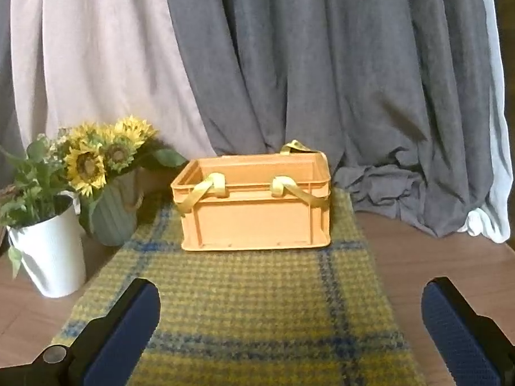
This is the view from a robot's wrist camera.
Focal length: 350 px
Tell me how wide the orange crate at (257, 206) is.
Roughly 29.2 centimetres.
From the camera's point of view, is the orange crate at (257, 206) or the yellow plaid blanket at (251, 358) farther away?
I'd go with the orange crate.
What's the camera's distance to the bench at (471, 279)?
Roughly 54.2 centimetres.
